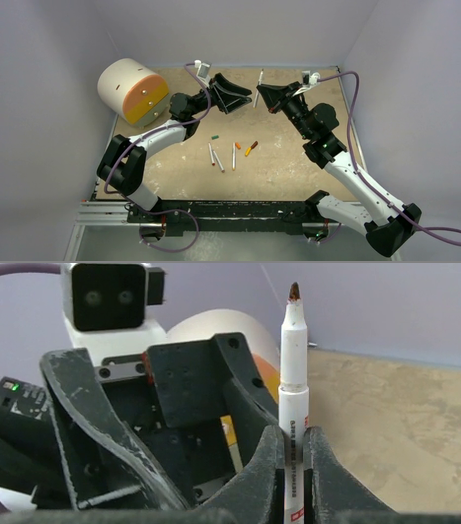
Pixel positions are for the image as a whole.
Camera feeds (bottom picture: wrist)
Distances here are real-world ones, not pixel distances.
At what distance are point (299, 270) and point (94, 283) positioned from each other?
26.35 inches

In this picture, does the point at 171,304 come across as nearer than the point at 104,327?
No

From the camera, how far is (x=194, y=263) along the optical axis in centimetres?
84.8

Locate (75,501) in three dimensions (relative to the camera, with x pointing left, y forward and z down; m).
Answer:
(0.072, 0.214, 0.051)

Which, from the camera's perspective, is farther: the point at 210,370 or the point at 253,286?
the point at 253,286

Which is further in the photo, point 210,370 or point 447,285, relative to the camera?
point 447,285

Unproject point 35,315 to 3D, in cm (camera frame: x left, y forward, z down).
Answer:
(29.9, 71.3, -12.3)

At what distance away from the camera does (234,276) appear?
2.969 ft

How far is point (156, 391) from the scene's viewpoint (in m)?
0.237

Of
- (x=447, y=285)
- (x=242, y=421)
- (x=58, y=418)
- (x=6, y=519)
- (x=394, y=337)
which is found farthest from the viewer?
(x=394, y=337)

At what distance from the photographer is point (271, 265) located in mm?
907

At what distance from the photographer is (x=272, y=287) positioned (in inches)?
37.92

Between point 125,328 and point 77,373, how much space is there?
5.7cm

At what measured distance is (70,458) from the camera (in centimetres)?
21.5

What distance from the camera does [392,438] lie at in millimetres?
643

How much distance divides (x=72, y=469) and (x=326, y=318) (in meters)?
0.757

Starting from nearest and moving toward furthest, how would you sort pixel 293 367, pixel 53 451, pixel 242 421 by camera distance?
pixel 293 367, pixel 242 421, pixel 53 451

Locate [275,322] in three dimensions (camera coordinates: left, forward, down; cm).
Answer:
(-10.8, 99.1, -16.5)

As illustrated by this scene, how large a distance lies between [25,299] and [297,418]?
2.218ft

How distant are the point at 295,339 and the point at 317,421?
0.660 meters

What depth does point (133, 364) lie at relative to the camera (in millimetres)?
242

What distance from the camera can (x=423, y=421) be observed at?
635mm

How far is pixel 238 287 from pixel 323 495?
0.869m
